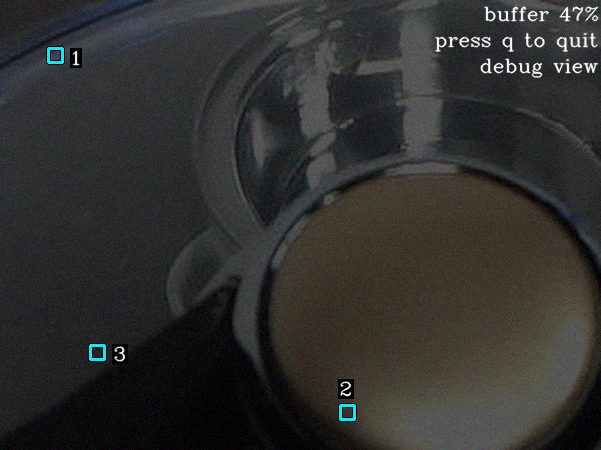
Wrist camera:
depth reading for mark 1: 189 mm
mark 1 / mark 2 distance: 112 mm
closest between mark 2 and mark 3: mark 2
